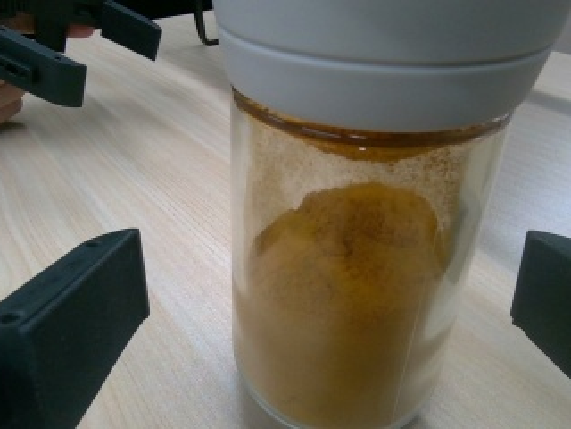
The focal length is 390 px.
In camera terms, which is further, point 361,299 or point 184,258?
point 184,258

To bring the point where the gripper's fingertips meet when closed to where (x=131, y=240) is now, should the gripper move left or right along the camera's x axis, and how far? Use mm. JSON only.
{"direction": "left", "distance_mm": 46}

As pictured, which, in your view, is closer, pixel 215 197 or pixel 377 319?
pixel 377 319

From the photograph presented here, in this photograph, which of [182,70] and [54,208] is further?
[182,70]

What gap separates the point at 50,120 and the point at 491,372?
15.79 inches

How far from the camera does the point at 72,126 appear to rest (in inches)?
14.14

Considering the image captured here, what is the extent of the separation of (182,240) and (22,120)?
24.6 cm

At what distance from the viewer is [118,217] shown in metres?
0.254

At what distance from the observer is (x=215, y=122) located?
36.1 cm

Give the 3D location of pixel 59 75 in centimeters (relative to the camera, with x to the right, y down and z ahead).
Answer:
(-16.1, -9.9, 28.0)

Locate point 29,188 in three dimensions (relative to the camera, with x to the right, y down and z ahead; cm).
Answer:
(-18.4, -1.9, 28.1)

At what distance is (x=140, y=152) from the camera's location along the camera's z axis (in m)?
0.319

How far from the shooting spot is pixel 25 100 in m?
0.397

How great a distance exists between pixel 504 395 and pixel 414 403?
46 millimetres

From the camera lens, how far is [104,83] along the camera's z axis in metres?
0.437

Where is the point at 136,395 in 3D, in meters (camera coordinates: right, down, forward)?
(-0.062, 0.075, 0.162)

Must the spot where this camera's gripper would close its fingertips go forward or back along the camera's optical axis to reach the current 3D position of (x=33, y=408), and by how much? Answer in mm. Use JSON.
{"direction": "back", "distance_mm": 51}

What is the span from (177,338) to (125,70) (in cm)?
39.6

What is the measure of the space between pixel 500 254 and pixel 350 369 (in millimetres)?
145

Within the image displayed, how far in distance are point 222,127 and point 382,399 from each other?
280 mm

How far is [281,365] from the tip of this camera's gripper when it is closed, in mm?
49

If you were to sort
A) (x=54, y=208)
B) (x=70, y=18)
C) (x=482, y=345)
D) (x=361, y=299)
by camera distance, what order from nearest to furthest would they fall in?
1. (x=361, y=299)
2. (x=482, y=345)
3. (x=54, y=208)
4. (x=70, y=18)

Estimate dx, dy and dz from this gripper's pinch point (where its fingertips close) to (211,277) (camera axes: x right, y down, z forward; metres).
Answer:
(-0.052, 0.029, 0.103)

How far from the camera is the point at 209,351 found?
0.179 meters

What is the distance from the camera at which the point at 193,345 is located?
18.1 cm

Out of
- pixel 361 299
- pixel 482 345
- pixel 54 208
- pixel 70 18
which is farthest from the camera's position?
pixel 70 18

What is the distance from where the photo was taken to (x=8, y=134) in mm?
344
